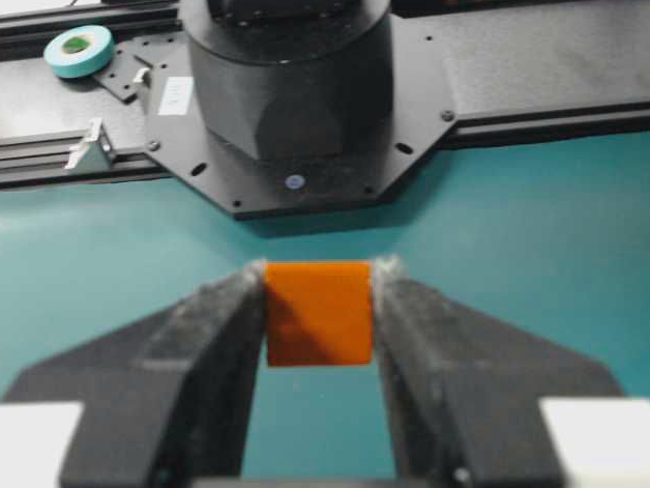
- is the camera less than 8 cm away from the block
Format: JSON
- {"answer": false}
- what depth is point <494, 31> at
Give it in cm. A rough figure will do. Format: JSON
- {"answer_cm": 54}
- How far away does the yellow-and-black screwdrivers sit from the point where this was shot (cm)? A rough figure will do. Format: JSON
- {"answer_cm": null}
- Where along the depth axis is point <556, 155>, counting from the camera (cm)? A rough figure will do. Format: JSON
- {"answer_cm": 44}
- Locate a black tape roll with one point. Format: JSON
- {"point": null}
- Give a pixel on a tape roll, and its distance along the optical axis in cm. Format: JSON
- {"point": [79, 48], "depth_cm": 55}
